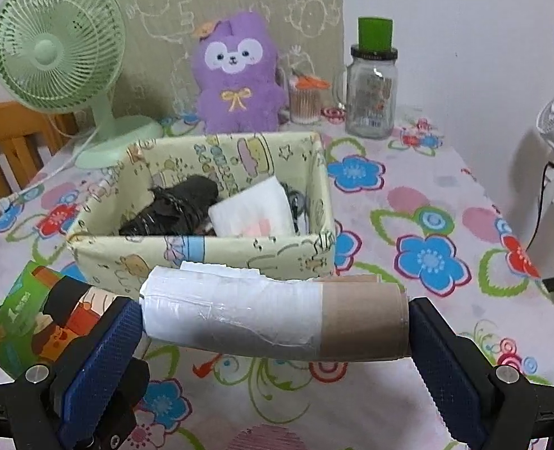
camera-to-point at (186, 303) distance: 11 cm
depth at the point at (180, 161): 34 cm
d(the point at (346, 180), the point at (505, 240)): 21 cm
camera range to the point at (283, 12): 51 cm
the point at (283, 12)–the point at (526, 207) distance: 79 cm
